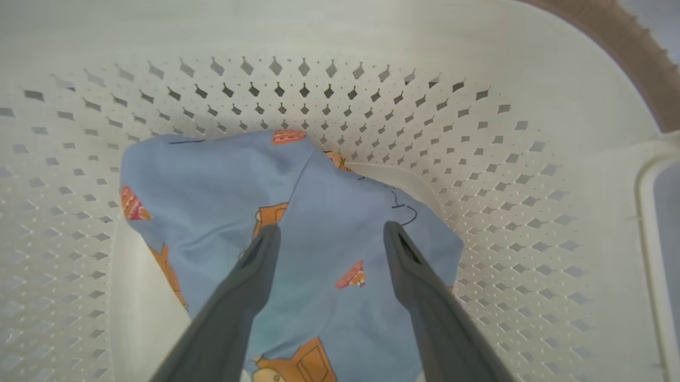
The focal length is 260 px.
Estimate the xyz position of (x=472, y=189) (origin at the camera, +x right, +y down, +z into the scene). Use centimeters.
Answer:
(8.2, 0.2, 16.0)

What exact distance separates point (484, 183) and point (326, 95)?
0.335 ft

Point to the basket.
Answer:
(532, 175)

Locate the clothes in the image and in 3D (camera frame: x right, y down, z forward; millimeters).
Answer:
[212,185], at (-58, 0, 119)

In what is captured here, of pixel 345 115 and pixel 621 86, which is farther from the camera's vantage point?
pixel 345 115

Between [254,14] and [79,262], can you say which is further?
[79,262]

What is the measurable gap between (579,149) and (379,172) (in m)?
0.114

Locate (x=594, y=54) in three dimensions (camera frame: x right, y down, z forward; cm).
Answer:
(8.8, -4.6, 8.5)

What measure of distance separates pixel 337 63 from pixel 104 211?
0.545 feet

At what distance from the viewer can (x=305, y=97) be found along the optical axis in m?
0.127

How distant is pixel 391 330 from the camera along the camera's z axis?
12.6 cm

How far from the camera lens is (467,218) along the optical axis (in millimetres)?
170

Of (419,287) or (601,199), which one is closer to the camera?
(419,287)

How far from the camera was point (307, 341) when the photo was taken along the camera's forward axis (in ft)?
0.397

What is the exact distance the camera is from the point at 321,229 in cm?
12.3

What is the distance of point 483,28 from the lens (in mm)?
93

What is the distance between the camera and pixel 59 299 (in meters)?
0.141

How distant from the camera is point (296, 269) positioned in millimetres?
119

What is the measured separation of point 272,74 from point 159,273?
15.7 centimetres
